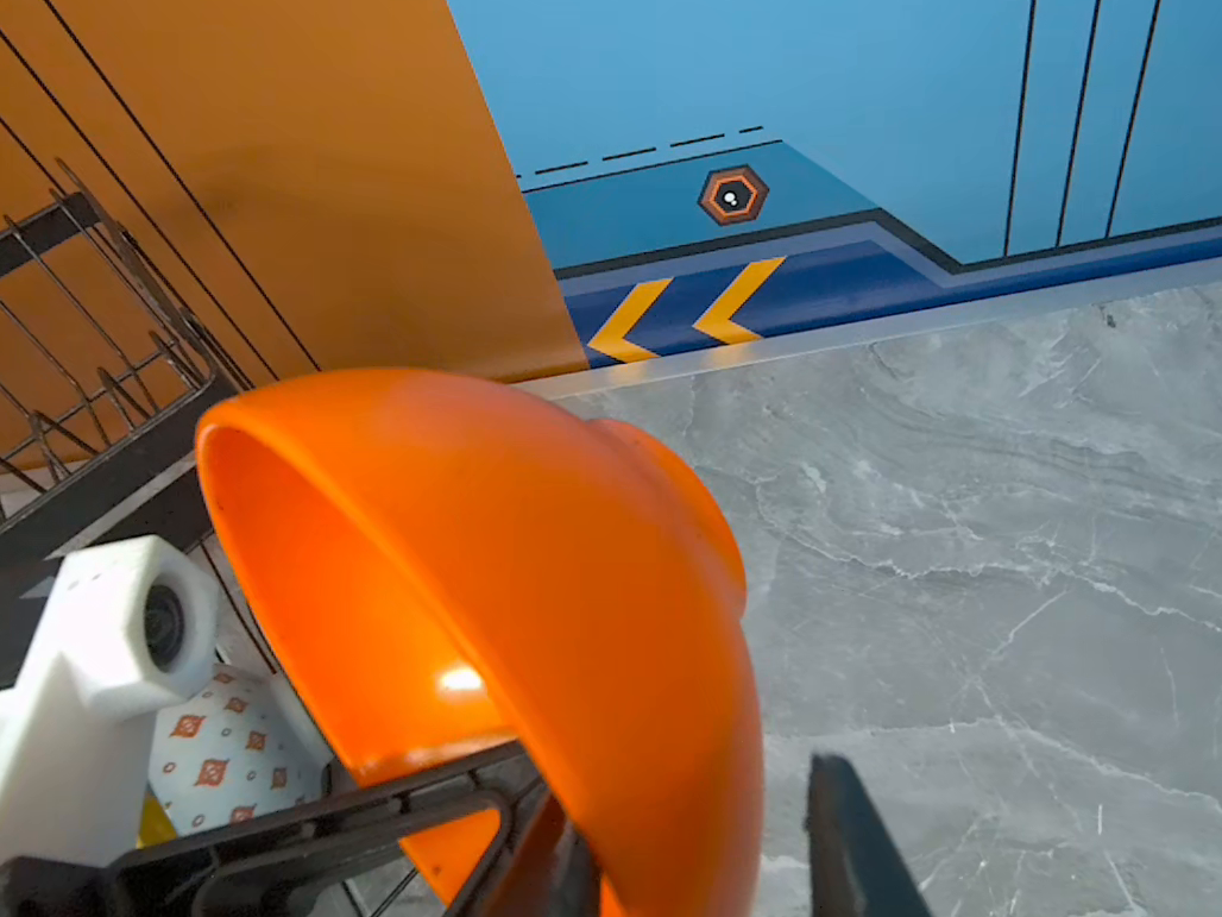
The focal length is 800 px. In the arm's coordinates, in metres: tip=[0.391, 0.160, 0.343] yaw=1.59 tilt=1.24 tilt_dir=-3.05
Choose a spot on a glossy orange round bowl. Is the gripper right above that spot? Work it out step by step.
Glossy orange round bowl: pixel (483, 553)
Where the gripper would land: (696, 798)
Offset right in the picture ≈ -0.018 m
Offset up in the picture ≈ 0.016 m
Picture right, in the arm's axes = (cos(yaw), sin(yaw)) = (cos(1.59), sin(1.59)) = (-0.019, 1.000)
Picture up, in the arm's axes = (-sin(yaw), cos(yaw)) = (-1.000, -0.019)
Move = offset right × picture right + offset up × picture up = -0.018 × (-0.019, 1.000) + 0.016 × (-1.000, -0.019) = (-0.016, -0.018) m
New position = tip + move = (0.391, 0.160) + (-0.016, -0.018) = (0.375, 0.142) m
Length of the move = √((-0.016)² + (-0.018)²) = 0.024 m
Lined up (within 0.02 m)? 0.024 ≥ 0.02, so no
